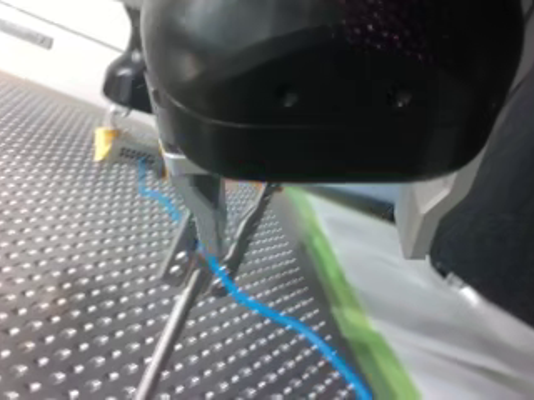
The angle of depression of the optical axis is 16°.
